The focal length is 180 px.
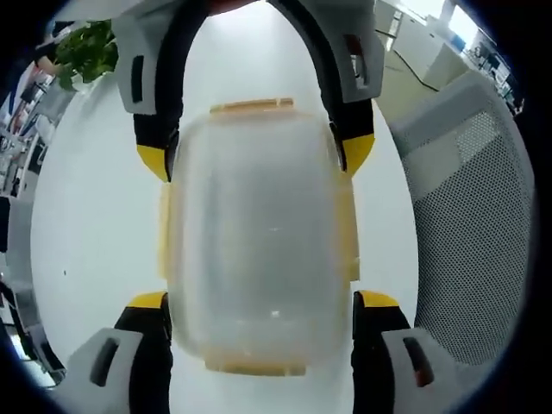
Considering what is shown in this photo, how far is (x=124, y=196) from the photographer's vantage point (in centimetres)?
18.8

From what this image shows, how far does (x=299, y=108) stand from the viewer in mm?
197

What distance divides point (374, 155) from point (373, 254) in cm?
10.9

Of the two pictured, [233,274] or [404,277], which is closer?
[233,274]

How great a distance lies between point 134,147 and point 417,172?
395mm

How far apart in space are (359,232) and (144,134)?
189 mm

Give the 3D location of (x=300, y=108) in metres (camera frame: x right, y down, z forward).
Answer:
(0.037, -0.123, 0.197)

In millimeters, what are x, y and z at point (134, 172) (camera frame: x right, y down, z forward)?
(-183, -50, 195)

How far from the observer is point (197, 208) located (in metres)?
0.14

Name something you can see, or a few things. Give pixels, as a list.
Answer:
- grey mesh chair (467,233)
- clear plastic container (260,241)
- green plant (86,52)

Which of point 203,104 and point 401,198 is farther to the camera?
point 203,104

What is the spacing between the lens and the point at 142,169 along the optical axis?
194mm

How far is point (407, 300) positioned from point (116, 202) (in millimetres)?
381

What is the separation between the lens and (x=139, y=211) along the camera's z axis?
0.594ft

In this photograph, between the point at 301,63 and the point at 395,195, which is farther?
the point at 301,63

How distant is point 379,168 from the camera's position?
17.5 centimetres

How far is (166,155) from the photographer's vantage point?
0.312 ft

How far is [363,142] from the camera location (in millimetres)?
88
